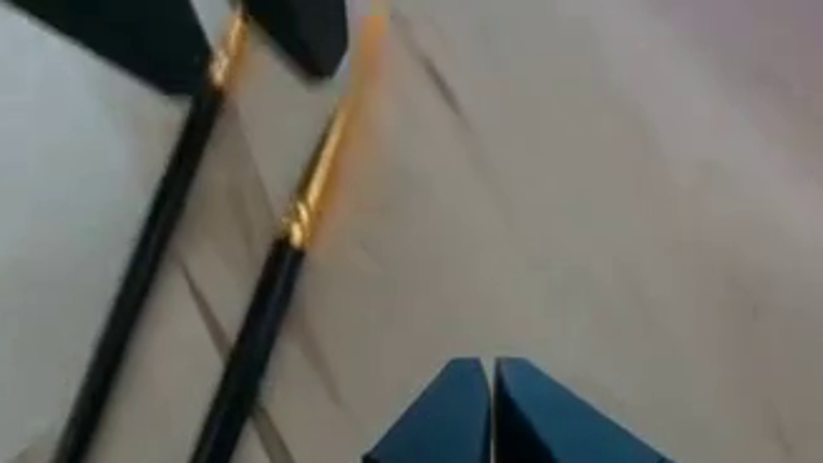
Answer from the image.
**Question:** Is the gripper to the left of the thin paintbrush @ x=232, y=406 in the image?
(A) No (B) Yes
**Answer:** A

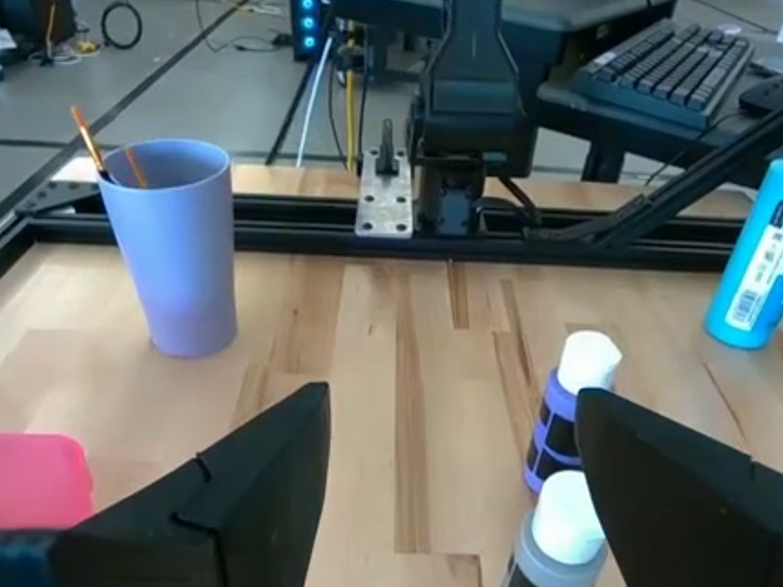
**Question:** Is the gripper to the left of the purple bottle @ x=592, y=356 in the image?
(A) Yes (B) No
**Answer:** A

